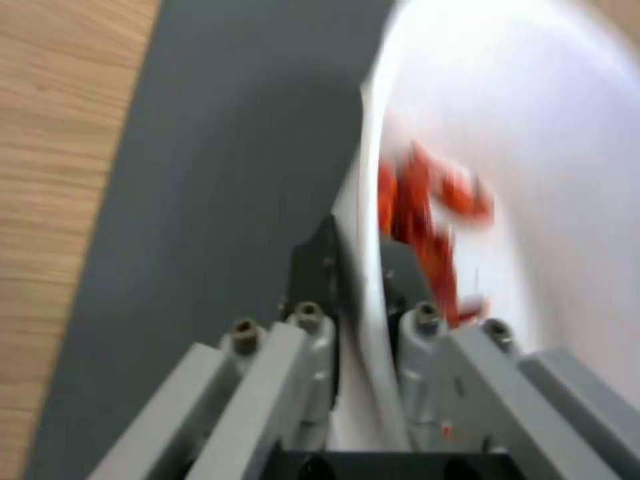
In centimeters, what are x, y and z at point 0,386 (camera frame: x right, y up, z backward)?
(-12.9, -4.5, -12.9)

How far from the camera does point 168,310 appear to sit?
15.8cm

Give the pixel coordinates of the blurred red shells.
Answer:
(427,219)

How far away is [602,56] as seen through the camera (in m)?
0.176

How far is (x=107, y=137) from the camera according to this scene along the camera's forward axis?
174 millimetres

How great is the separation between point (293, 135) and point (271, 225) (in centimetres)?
5.4

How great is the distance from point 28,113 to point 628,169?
0.328 m

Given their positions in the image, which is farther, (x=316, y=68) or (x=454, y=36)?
(x=316, y=68)

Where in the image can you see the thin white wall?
(369, 219)

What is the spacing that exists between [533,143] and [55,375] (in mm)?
271

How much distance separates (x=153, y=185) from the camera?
0.571 ft

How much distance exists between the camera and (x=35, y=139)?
162mm

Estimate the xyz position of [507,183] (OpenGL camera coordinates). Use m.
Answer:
(0.126, 0.028, -0.216)

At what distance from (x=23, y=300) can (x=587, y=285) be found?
30.2 cm

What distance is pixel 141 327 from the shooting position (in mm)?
151

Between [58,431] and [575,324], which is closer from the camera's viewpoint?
[58,431]

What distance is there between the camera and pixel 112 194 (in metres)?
0.166

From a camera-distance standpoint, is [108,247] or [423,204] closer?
[108,247]

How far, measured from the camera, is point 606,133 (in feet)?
0.612
